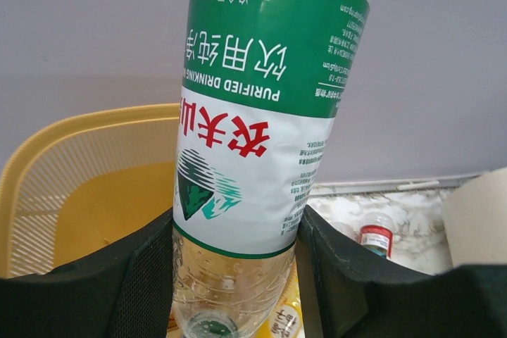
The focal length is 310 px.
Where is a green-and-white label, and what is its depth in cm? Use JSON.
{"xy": [272, 48], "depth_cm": 7.8}
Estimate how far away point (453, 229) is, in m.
0.594
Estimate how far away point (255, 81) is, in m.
0.082
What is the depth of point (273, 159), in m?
0.093
